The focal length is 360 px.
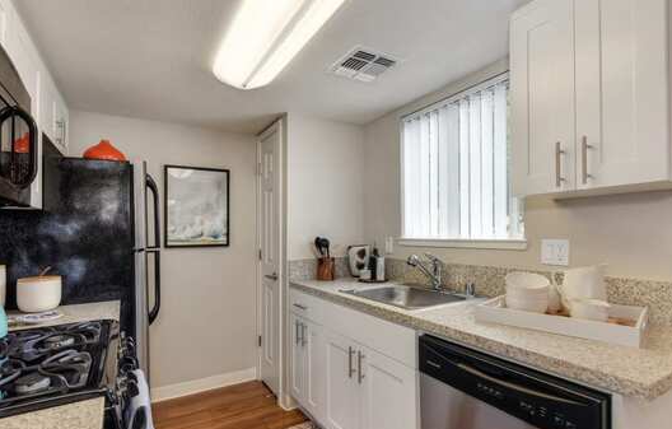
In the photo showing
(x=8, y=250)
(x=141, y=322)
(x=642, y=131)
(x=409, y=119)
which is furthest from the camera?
(x=409, y=119)

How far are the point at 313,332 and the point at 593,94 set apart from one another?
1823 mm

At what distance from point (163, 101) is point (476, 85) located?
6.37 feet

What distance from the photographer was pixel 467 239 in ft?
6.73

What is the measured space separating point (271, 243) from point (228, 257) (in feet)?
1.54

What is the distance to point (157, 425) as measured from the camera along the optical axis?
2276 mm

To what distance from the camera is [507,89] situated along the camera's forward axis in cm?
190

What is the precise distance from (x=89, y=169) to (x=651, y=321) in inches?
106

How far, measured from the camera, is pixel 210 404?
8.46ft

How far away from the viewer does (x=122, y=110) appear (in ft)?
8.30

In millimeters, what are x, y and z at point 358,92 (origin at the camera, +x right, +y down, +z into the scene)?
(139, -760, 2294)

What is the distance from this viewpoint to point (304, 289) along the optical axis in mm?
2341

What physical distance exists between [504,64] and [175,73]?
5.71ft

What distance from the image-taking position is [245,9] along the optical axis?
4.81 feet

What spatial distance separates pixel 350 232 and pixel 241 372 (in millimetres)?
1524

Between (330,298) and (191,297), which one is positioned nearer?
(330,298)

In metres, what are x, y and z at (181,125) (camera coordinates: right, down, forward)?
(-1.23, -0.70, 2.86)

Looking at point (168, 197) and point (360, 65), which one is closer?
point (360, 65)

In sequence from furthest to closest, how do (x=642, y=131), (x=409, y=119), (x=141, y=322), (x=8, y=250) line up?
(x=409, y=119) → (x=141, y=322) → (x=8, y=250) → (x=642, y=131)

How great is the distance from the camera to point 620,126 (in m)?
1.17

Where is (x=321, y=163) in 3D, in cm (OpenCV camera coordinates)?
(-11, -38, 275)

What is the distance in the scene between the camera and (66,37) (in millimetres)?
1628

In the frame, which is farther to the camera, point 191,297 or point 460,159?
point 191,297
